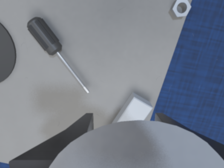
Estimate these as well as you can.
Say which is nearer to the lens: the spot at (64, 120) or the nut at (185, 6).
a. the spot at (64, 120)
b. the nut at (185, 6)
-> b
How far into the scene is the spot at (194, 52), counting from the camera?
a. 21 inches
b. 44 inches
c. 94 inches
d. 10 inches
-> d
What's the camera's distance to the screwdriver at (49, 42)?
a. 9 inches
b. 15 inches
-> a
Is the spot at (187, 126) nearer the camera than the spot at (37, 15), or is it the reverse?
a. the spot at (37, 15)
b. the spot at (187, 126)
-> a
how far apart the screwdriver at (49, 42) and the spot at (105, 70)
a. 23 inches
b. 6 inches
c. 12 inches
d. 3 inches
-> d
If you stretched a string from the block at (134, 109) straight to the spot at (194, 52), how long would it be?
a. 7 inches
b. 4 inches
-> b
